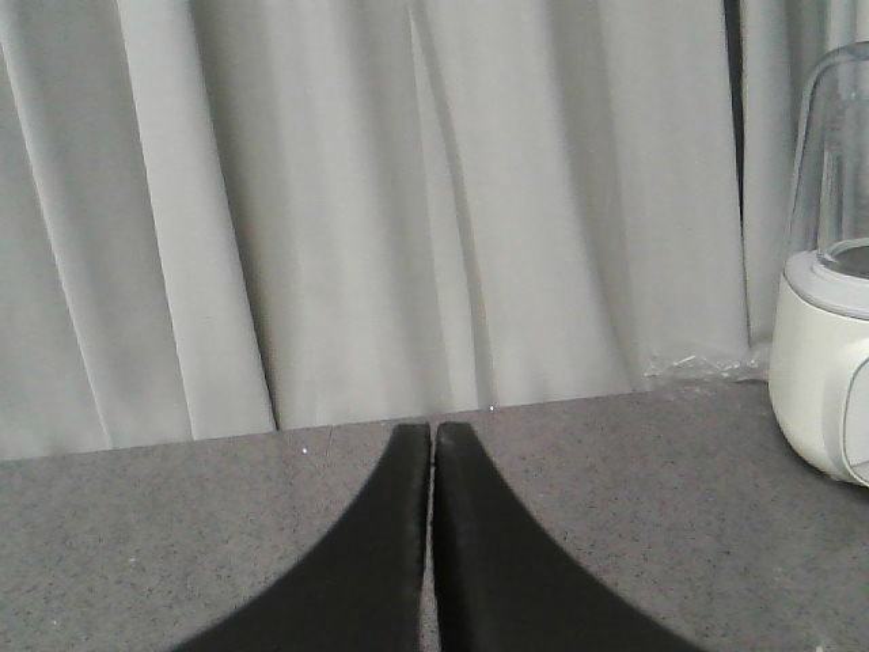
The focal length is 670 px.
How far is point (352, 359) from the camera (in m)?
0.778
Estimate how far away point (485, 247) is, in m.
0.753
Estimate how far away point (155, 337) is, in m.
0.751
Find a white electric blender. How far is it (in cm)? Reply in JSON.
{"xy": [819, 363], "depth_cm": 55.9}
